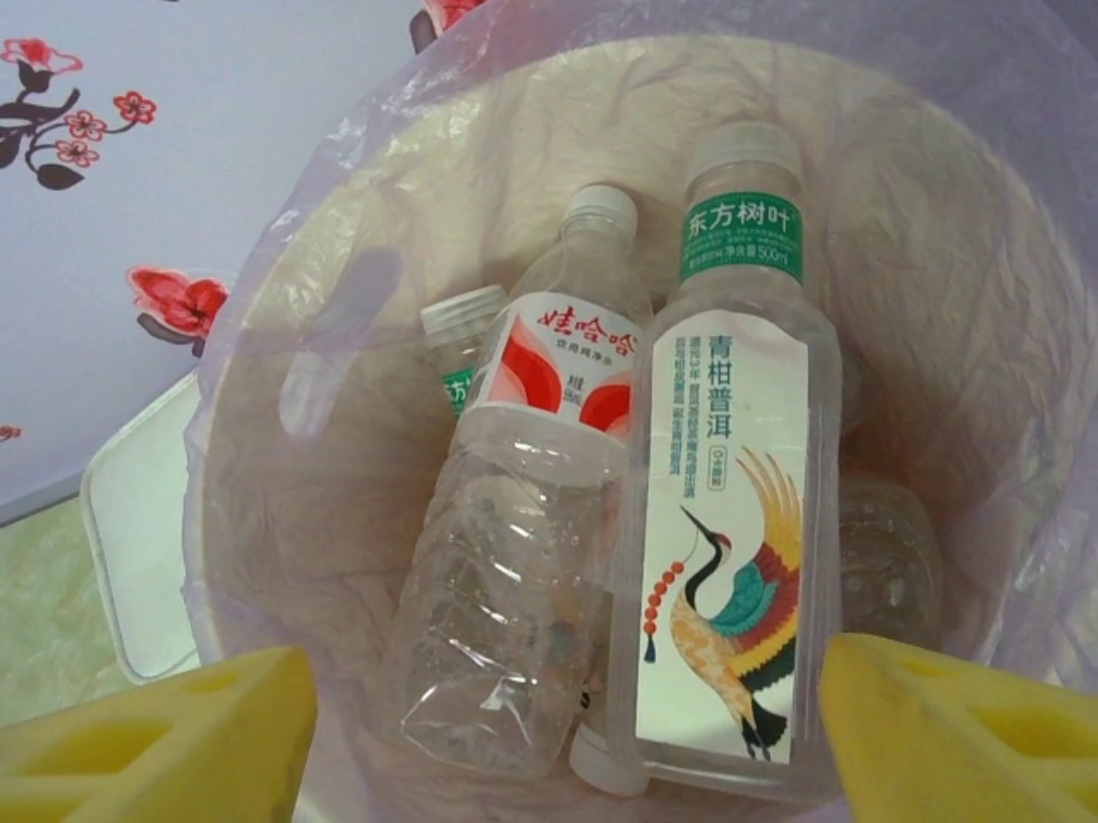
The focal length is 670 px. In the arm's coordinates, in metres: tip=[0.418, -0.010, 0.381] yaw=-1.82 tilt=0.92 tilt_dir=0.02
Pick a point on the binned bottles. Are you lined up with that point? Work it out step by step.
Binned bottles: pixel (721, 515)
Spot straight below the gripper: (680, 692)
Offset right in the picture ≈ 0.015 m
Offset up in the picture ≈ 0.043 m
Picture right, in the arm's axes = (cos(yaw), sin(yaw)) = (cos(-1.82), sin(-1.82)) = (-0.247, -0.969)
Picture up, in the arm's axes = (-sin(yaw), cos(yaw)) = (0.969, -0.247)
Move = offset right × picture right + offset up × picture up = 0.015 × (-0.247, -0.969) + 0.043 × (0.969, -0.247) = (0.038, -0.025) m
Target = tip + move = (0.418, -0.010) + (0.038, -0.025) = (0.456, -0.035) m
Distance to move = √(0.038² + (-0.025)²) = 0.045 m
Lined up (within 0.02 m)? 0.045 ≥ 0.02, so no
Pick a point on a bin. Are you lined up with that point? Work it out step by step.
Bin: pixel (343, 206)
Spot straight below the gripper: (680, 692)
Offset right in the picture ≈ -0.101 m
Offset up in the picture ≈ 0.167 m
Picture right, in the arm's axes = (cos(yaw), sin(yaw)) = (cos(-1.82), sin(-1.82)) = (-0.247, -0.969)
Picture up, in the arm's axes = (-sin(yaw), cos(yaw)) = (0.969, -0.247)
Move = offset right × picture right + offset up × picture up = -0.101 × (-0.247, -0.969) + 0.167 × (0.969, -0.247) = (0.187, 0.057) m
Target = tip + move = (0.418, -0.010) + (0.187, 0.057) = (0.605, 0.047) m
Distance to move = √(0.187² + 0.057²) = 0.195 m
Lined up (within 0.02 m)? 0.195 ≥ 0.02, so no
